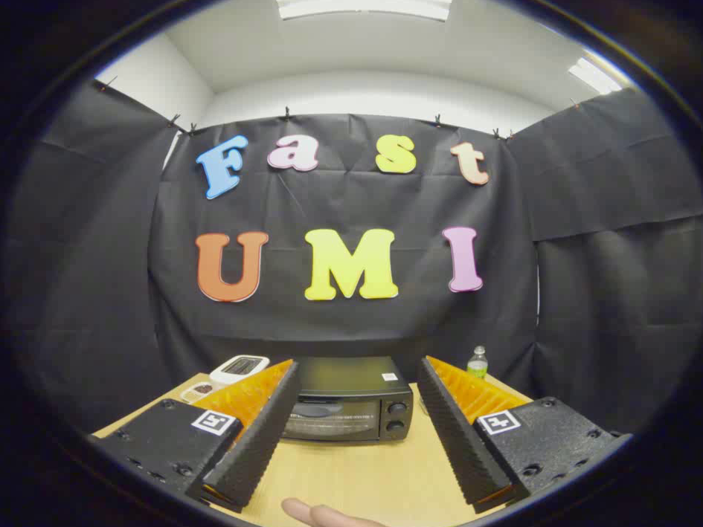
which one is more distant the point at (410, 109) or the white toaster at pixel (239, 368)
Answer in a sentence.
Answer:
Of the point at (410, 109) and the white toaster at pixel (239, 368), the one farther from the camera is the point at (410, 109).
Looking at this photo, what's the depth of the point at (236, 201)? I need it in millimeters. No need to be exact. Answer in a sentence.
Answer:
The point at (236, 201) is at a depth of 942 mm.
distance from camera to the point at (278, 265)? I need it in millimeters. No need to be exact. Answer in a sentence.
Answer:
The point at (278, 265) appears at a camera distance of 888 mm.
In terms of depth, which comes first from the camera: the black toaster oven at pixel (350, 401) or the point at (453, 154)? Answer in a sentence.
Answer:
Between the black toaster oven at pixel (350, 401) and the point at (453, 154), the one that comes first in depth is the black toaster oven at pixel (350, 401).
